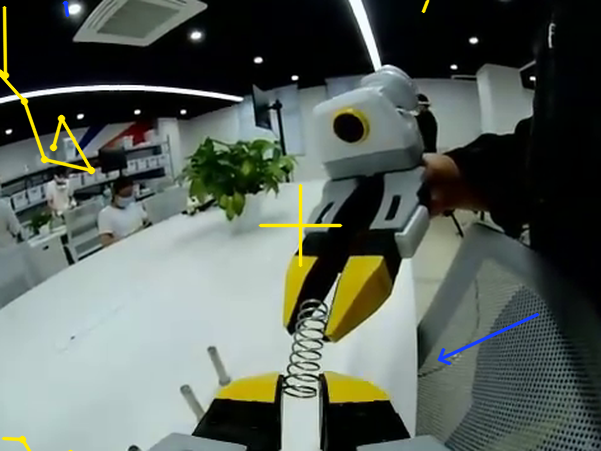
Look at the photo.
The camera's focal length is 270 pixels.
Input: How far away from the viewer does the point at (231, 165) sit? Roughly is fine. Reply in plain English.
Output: Estimated at 797 mm.
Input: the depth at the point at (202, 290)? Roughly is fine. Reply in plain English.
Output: 524 mm.
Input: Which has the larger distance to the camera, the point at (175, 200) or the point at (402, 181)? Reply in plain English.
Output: The point at (175, 200) is more distant.
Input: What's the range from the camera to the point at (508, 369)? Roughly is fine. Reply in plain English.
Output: I'd say 145 mm.
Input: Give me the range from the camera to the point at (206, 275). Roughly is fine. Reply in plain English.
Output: Looks like 602 mm.
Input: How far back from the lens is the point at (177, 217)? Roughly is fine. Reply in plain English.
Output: The point at (177, 217) sits about 1397 mm away.
